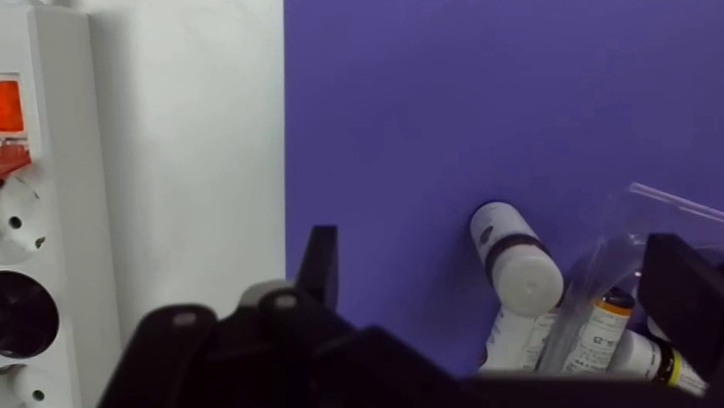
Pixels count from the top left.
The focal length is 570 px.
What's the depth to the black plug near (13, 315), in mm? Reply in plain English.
Approximately 238 millimetres.
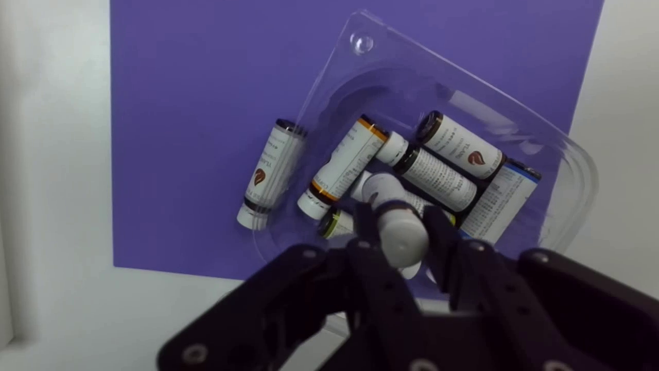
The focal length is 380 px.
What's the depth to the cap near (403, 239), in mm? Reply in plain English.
Approximately 155 millimetres.
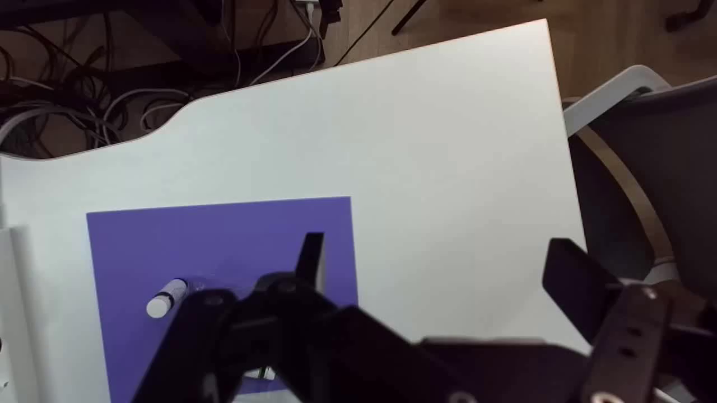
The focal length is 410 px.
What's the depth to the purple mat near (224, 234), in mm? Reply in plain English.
Approximately 528 millimetres.
